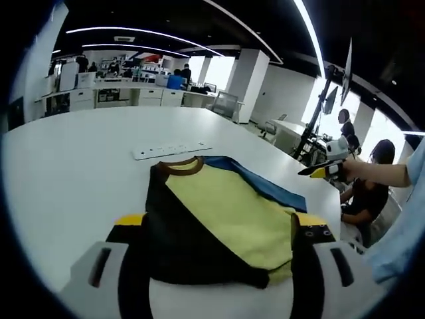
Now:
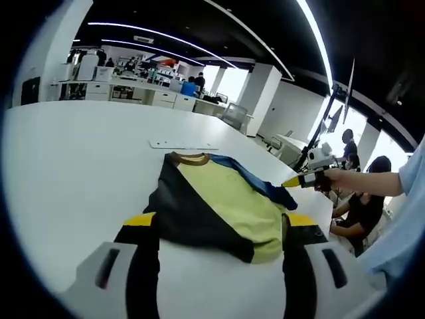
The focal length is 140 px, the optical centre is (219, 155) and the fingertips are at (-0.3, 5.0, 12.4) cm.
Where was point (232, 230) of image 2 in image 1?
[240, 261]
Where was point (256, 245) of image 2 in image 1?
[271, 271]
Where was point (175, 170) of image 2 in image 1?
[164, 187]
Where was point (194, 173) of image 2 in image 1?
[186, 185]
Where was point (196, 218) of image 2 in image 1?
[194, 249]
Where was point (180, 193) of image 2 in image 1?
[171, 215]
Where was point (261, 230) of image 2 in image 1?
[274, 249]
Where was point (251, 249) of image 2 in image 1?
[265, 276]
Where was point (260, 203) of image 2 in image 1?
[268, 210]
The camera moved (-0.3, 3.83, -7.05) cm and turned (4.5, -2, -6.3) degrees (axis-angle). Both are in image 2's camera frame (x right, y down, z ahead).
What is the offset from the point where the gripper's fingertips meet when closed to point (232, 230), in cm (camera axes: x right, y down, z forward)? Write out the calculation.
In image 1: (240, 261)
Lens distortion: too large to triangulate
Depth by eye ≈ 21.3 cm
Right of the camera ≈ 2.1 cm
Down from the camera ≈ 12.8 cm
From the fingertips = (right, down, depth) − fingertips = (2.1, 12.8, 21.3) − (-0.3, 5.0, 12.4) = (2.4, 7.8, 8.9) cm
Between the fingers? no
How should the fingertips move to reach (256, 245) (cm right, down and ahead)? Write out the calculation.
In image 1: (271, 271)
Lens distortion: too large to triangulate
Depth by eye ≈ 20.8 cm
Right of the camera ≈ 6.7 cm
Down from the camera ≈ 16.1 cm
From the fingertips = (right, down, depth) − fingertips = (6.7, 16.1, 20.8) − (-0.3, 5.0, 12.4) = (7.0, 11.1, 8.4) cm
Between the fingers? no
